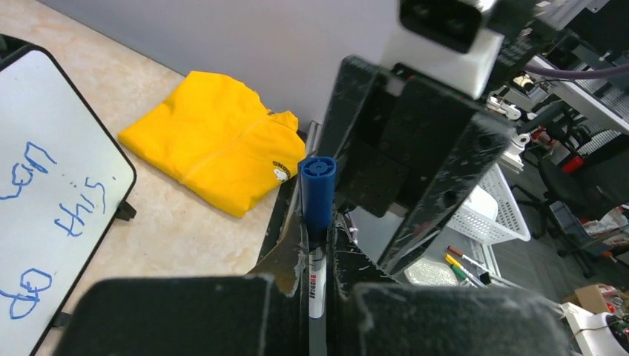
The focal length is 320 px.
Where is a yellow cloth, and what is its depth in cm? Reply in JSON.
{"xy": [225, 146], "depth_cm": 60.3}
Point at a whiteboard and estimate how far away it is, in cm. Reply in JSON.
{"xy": [66, 168], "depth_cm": 36.1}
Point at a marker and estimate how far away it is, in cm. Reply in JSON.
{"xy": [451, 259], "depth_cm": 75.7}
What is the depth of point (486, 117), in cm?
15.4
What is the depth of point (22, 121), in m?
0.316
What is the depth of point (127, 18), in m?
0.724
